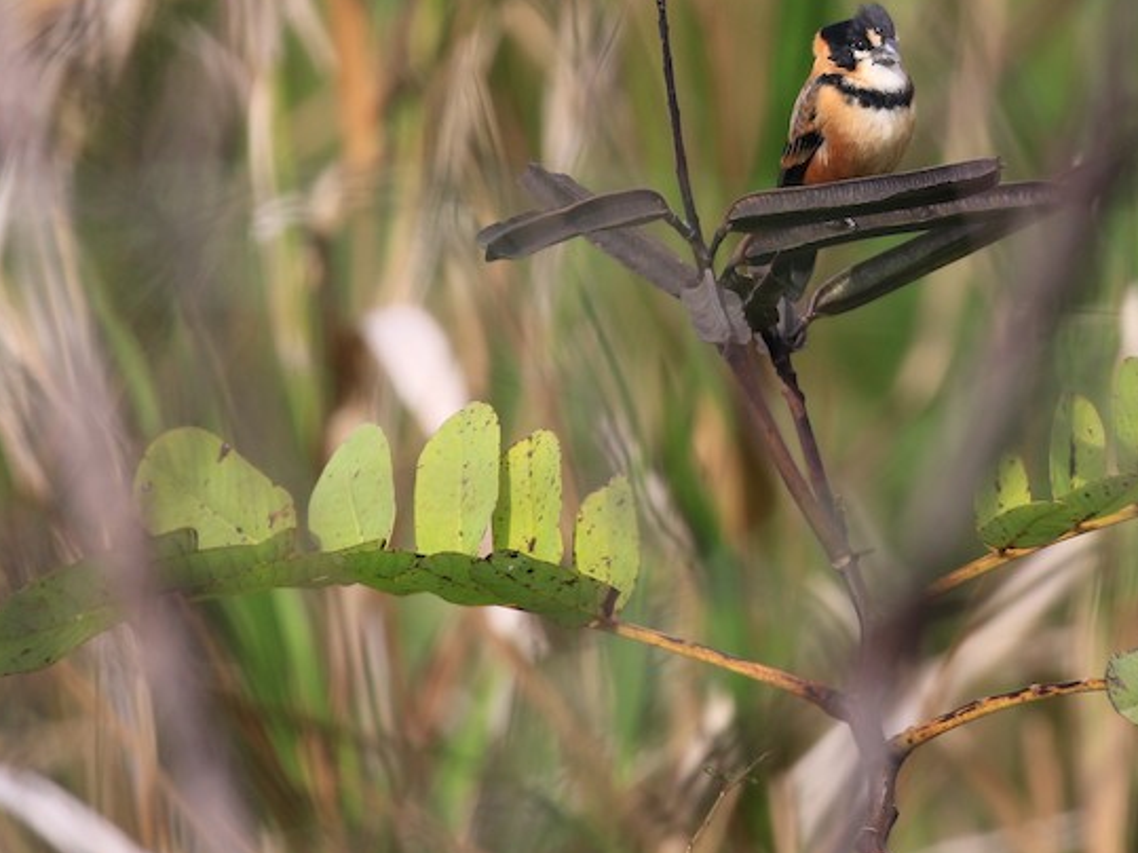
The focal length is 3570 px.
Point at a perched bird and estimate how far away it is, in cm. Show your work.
Location: (837, 146)
Endpoints: (767, 349), (883, 9)
Apparent size = √((883 - 767)² + (349 - 9)²) = 359 px
Real size ≈ 10.9 cm
Depth = focal length · real size / apparent size = 3570 · 10.9 / 359 = 108.4 cm
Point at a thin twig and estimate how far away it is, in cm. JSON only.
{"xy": [672, 89], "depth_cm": 84.2}
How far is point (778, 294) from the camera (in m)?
0.947
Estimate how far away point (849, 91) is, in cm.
107.8
